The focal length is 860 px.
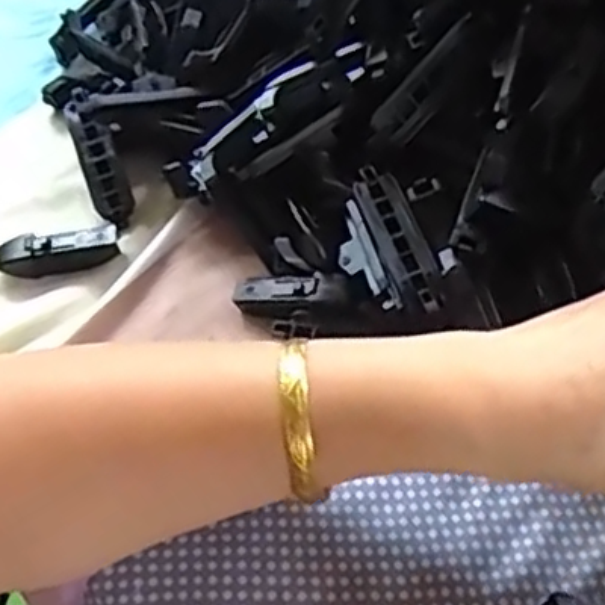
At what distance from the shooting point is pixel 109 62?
46.3 cm

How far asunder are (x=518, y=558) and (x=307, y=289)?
0.135 meters

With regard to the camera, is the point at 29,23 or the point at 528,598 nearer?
the point at 528,598

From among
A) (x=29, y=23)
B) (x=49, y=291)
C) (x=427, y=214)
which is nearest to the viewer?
(x=427, y=214)

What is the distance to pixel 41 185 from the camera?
0.440m

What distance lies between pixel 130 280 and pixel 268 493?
138 mm

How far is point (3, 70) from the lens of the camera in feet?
1.653

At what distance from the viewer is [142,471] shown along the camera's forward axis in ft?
0.913

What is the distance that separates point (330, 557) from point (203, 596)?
0.148 feet

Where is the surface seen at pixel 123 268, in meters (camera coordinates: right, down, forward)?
(-0.078, -0.015, 0.395)

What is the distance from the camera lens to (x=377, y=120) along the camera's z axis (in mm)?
358

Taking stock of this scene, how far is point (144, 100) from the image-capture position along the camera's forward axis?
1.379ft

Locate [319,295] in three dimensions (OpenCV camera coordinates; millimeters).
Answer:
(8, -3, 355)

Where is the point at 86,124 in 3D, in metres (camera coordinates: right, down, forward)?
(-0.101, -0.085, 0.426)

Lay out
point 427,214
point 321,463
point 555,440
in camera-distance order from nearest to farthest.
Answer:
point 555,440, point 321,463, point 427,214

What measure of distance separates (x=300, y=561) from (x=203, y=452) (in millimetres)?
61

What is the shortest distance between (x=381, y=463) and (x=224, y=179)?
0.570ft

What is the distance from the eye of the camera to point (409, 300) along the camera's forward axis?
1.099 ft

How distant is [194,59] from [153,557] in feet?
0.759

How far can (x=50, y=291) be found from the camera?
0.395 m

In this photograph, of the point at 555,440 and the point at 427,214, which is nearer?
the point at 555,440

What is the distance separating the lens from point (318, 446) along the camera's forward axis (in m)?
0.267
